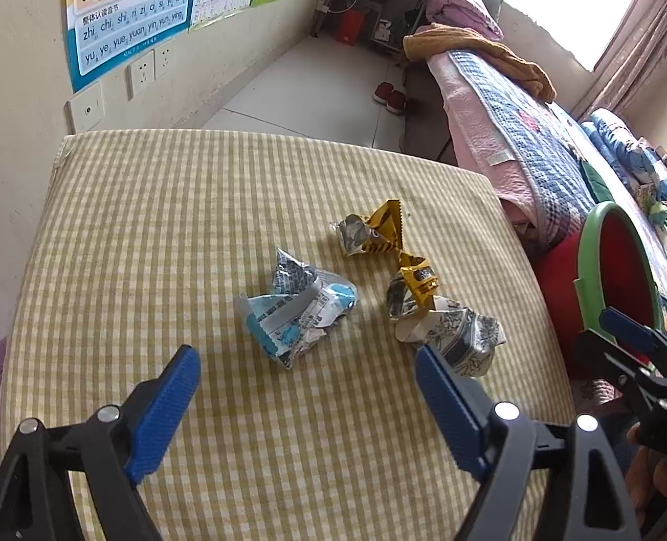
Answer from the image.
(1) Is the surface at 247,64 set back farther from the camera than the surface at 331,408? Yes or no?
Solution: Yes
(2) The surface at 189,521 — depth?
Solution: Approximately 0.128 meters
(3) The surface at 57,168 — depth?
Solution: Approximately 0.210 meters
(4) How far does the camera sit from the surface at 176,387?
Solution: Approximately 0.081 meters
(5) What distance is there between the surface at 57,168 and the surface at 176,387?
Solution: Approximately 0.294 meters
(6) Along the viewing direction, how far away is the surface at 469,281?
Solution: Approximately 0.302 meters
